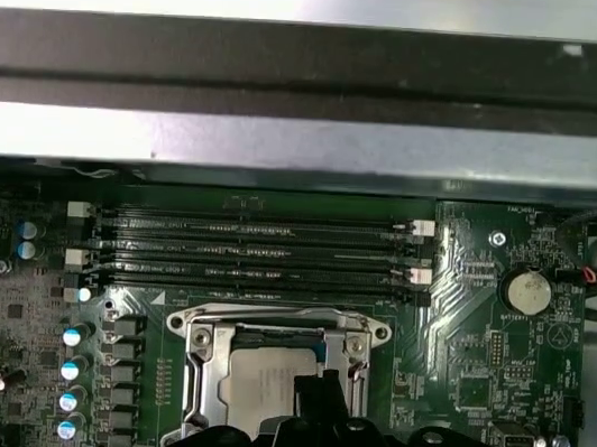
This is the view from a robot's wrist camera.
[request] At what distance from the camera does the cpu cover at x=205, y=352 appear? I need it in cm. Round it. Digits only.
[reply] 20
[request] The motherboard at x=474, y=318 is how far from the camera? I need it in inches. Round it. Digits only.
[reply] 8
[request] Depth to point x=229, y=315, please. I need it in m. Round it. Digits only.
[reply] 0.20
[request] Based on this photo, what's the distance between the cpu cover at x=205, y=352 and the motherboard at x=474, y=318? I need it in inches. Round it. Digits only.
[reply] 5
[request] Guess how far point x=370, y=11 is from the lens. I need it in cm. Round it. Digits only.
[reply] 23
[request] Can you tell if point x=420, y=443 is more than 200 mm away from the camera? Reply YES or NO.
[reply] NO
